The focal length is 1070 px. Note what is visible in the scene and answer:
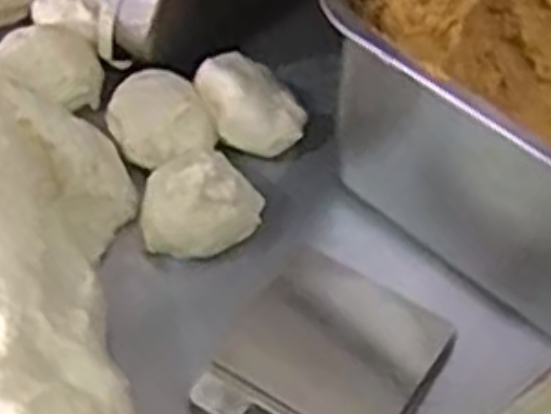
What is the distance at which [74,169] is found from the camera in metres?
0.652

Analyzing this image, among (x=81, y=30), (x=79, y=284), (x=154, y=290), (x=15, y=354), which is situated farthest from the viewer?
(x=81, y=30)

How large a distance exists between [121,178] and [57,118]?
67mm

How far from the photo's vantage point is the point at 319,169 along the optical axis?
2.345 feet

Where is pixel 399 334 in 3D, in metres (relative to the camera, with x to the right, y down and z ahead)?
(0.070, 0.072, 0.608)

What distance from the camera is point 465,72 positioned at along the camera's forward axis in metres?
0.593

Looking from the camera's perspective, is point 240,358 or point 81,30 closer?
point 240,358

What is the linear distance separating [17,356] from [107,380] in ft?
0.175

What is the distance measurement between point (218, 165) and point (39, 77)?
15.1 cm

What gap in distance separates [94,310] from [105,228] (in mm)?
82

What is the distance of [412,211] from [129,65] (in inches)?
8.74

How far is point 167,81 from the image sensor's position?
2.338 ft

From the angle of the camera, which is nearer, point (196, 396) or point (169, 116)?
point (196, 396)

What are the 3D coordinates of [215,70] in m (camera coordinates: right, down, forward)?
(-0.041, -0.091, 0.715)

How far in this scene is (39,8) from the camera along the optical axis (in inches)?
30.06

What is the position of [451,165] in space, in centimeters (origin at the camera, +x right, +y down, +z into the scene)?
(10.4, -2.4, 64.5)

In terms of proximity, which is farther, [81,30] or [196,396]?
[81,30]

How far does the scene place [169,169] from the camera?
0.655m

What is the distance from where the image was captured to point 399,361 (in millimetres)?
599

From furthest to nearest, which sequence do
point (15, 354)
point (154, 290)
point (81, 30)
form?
1. point (81, 30)
2. point (154, 290)
3. point (15, 354)

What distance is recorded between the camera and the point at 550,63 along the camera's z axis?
0.631m

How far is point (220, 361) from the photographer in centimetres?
58.7

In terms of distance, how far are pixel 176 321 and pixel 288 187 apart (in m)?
0.122
